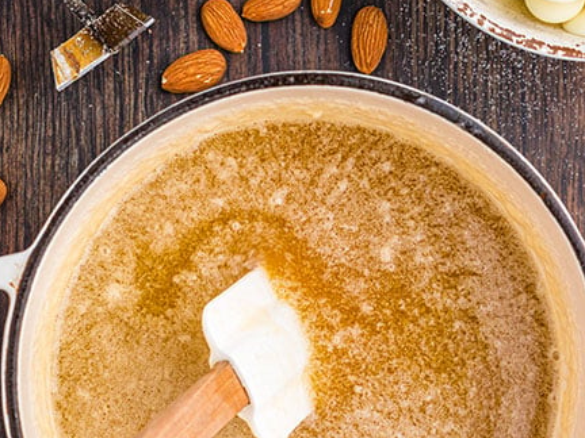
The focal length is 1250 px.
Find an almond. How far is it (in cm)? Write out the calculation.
Pixel: (369, 38)
Edge pixels: (366, 73), (373, 7)
Size in the image = √((373 - 366)² + (73 - 7)²) = 66 px
True size ≈ 2.3 cm
Depth = focal length · true size / size in the image = 1250 · 2.3 / 66 = 43.6 cm
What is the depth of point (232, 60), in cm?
44.2
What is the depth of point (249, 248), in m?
0.444
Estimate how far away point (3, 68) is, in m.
0.442
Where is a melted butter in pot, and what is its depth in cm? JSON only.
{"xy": [371, 371], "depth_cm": 44.4}
